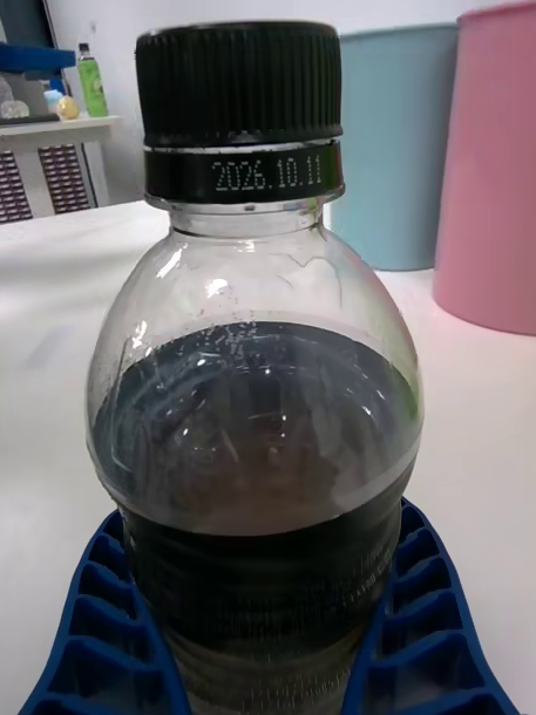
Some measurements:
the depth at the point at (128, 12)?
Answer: 1426mm
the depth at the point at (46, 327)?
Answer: 438mm
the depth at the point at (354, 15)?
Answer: 623mm
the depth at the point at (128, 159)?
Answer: 1998mm
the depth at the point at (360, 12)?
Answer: 613mm
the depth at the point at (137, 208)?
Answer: 859mm
